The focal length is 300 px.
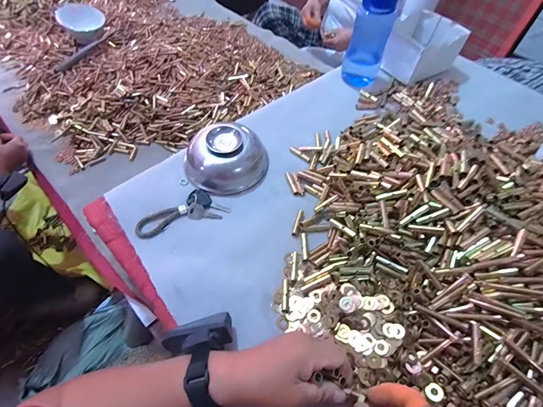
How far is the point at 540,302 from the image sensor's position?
1.140 ft

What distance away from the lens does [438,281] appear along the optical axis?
39.3 centimetres

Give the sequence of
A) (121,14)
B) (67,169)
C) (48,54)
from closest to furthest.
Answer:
(67,169)
(48,54)
(121,14)

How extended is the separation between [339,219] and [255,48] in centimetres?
84.2

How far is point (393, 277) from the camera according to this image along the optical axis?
42.1cm

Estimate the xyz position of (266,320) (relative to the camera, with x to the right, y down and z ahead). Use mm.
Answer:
(-7, 151, 388)

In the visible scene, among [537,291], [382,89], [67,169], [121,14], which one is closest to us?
[537,291]

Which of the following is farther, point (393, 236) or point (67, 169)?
point (67, 169)

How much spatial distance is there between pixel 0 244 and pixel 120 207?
0.397 m

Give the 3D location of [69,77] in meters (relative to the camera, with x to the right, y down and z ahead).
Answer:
(-0.618, -0.384, 0.924)

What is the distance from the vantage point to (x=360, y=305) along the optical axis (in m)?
0.385

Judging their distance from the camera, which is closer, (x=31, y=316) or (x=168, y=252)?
(x=168, y=252)

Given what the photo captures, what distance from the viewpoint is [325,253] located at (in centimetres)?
43.3

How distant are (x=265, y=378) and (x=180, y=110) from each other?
71.9 centimetres

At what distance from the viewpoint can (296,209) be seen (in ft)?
1.589

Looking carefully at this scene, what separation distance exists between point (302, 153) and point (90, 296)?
2.796 feet

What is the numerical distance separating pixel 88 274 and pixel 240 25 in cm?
105.3

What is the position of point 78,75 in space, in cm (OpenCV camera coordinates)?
(-59.5, -39.5, 93.3)

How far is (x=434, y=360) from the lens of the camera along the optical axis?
13.82 inches

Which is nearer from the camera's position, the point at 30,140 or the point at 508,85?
the point at 508,85

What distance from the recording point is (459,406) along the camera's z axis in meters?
0.328

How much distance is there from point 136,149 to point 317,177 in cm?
54.4

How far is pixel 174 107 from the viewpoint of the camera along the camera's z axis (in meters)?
0.829
